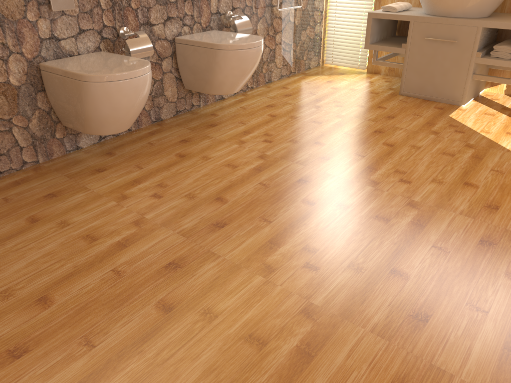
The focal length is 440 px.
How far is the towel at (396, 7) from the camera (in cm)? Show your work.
Edge pixels: (381, 10), (411, 4)
Real span ≈ 22.8 cm
Span in pixels = sqrt((411 - 381)^2 + (10 - 4)^2) = 31 px
Depth = focal length * real span / span in pixels = 440 * 22.8 / 31 = 323.6 cm
